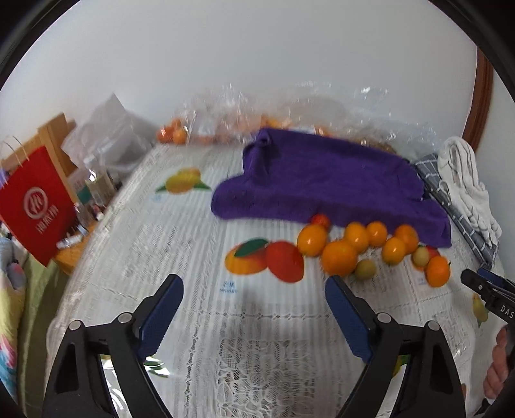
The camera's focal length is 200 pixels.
Which is smaller in the real world: the red fruit near (x=283, y=257) or the orange near (x=312, y=240)? Format: JSON

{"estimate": "orange"}

Answer up or down. In the frame, which way is the purple towel near (x=295, y=176) from the orange near (x=312, y=240)? Format: JSON

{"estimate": "up"}

Imagine the robot picked up the red fruit near (x=283, y=257) and placed it at the purple towel near (x=295, y=176). Would it have moved the object closer to the camera or farther from the camera? Format: JSON

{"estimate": "farther"}

